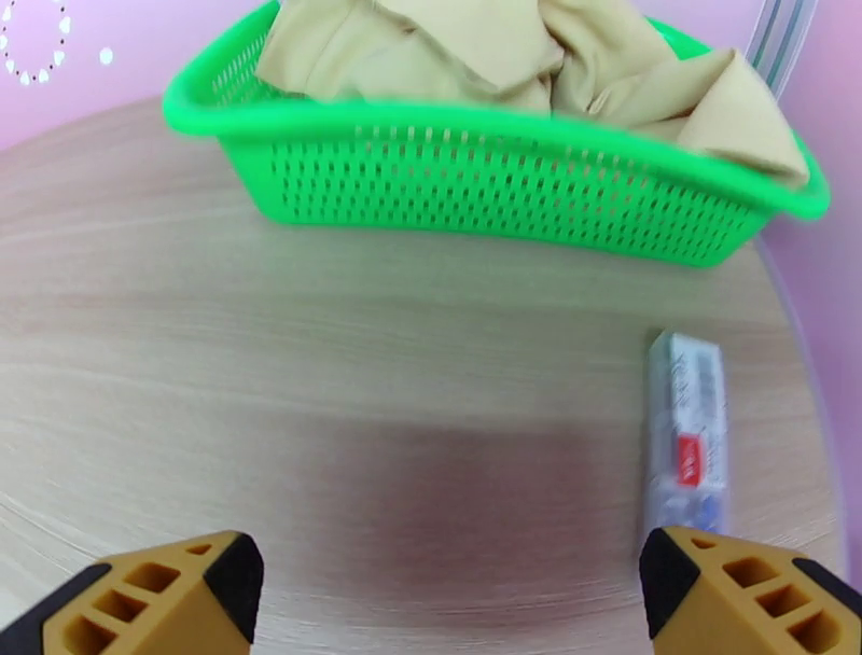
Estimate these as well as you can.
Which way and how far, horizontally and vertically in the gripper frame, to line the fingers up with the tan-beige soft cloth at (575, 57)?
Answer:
Right: 78 mm and up: 134 mm.
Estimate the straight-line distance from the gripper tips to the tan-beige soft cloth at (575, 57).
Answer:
277 mm.
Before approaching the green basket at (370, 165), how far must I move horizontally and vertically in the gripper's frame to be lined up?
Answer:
Left: 37 mm and up: 67 mm.
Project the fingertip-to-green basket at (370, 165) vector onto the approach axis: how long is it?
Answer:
145 mm.
